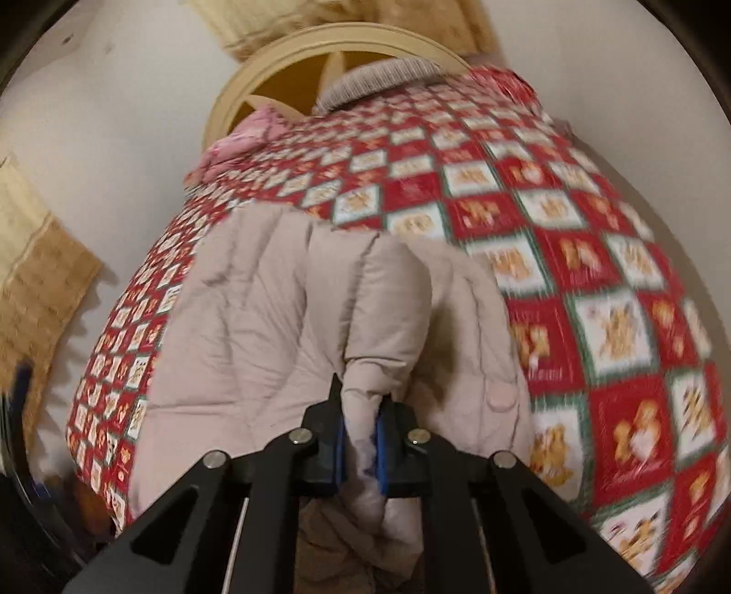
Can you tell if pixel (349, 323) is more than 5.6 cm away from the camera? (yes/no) Yes
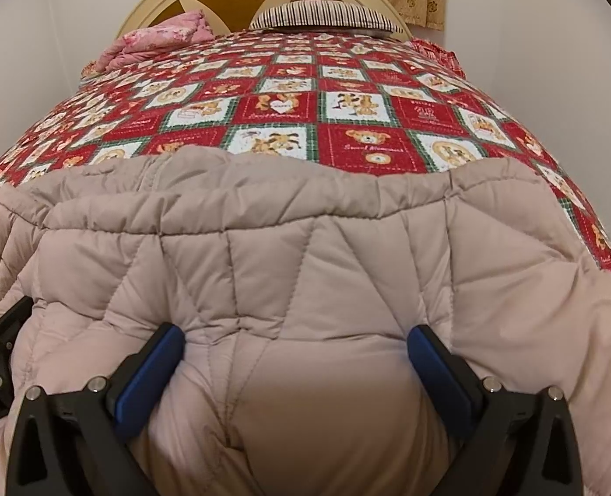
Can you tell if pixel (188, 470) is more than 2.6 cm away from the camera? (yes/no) Yes
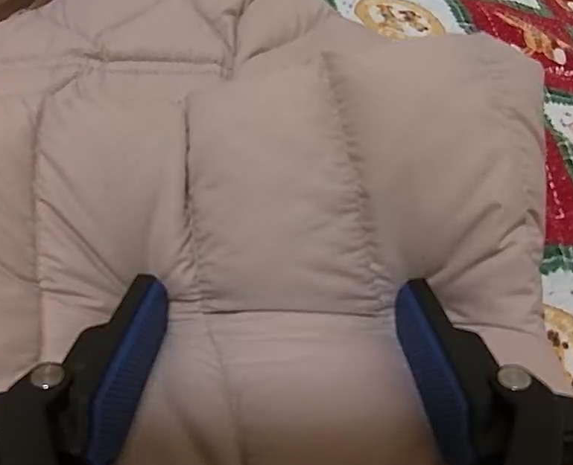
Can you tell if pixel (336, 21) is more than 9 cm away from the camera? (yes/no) Yes
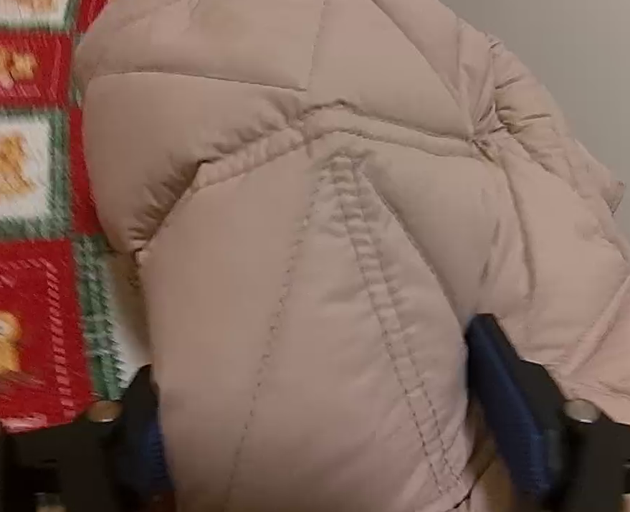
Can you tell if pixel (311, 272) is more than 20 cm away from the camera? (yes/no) No
